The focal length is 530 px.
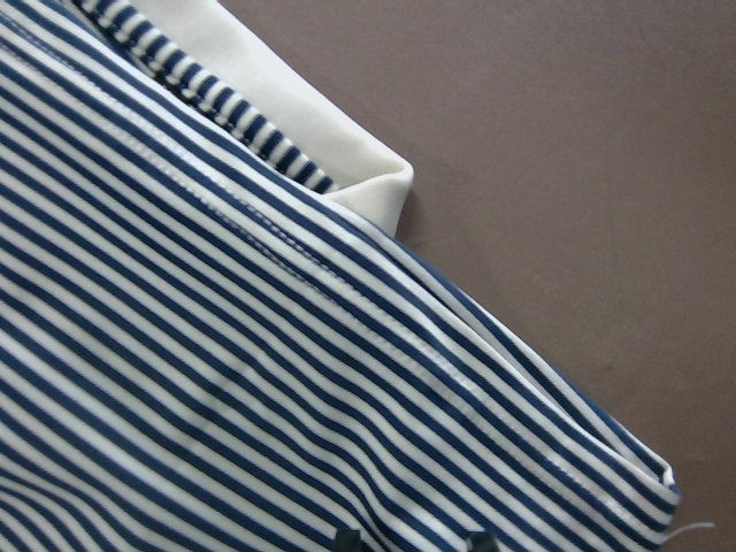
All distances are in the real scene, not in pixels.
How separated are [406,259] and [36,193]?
0.11 m

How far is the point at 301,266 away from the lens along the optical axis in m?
0.15

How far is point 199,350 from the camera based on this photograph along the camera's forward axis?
0.15m

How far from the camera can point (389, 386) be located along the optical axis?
0.504 feet

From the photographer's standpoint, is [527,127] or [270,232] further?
[527,127]

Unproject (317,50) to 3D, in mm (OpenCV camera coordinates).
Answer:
(-17, -74, 175)

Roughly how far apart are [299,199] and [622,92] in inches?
4.55

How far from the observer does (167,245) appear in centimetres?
15.5

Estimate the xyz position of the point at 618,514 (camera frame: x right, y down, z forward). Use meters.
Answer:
(0.072, 0.070, 0.154)

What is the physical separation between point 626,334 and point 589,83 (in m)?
0.08

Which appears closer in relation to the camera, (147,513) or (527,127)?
(147,513)

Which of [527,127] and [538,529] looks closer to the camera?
[538,529]

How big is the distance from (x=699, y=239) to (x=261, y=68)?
0.499 feet

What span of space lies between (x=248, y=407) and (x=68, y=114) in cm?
9.9

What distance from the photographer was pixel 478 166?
0.17m

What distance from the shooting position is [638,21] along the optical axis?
0.18 metres

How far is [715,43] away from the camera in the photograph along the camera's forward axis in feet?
0.60

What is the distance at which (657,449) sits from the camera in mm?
167

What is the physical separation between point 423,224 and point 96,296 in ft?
0.33

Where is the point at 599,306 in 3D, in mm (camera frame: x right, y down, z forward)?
(74, 10, 171)

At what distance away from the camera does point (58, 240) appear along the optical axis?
0.508ft
